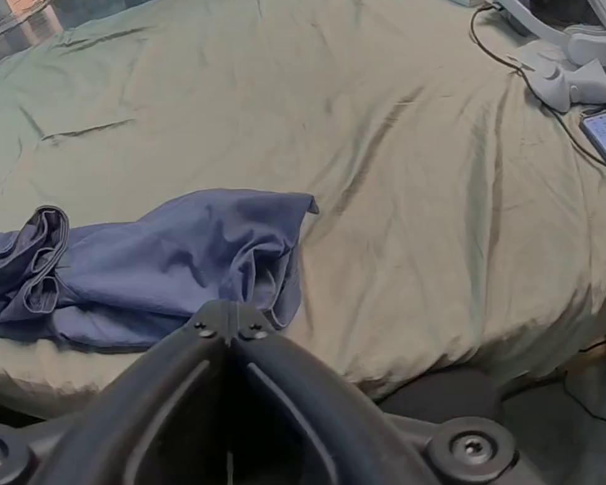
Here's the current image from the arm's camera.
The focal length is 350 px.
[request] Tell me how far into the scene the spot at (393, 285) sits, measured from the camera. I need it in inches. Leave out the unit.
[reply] 11.0
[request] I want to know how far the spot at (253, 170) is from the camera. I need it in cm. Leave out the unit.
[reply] 36.9
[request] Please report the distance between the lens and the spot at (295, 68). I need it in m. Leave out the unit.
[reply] 0.473
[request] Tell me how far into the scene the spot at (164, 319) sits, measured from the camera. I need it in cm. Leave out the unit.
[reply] 25.1
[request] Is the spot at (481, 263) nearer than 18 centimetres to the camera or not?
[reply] No
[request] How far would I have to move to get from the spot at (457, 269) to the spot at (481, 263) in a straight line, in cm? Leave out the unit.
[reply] 2.2
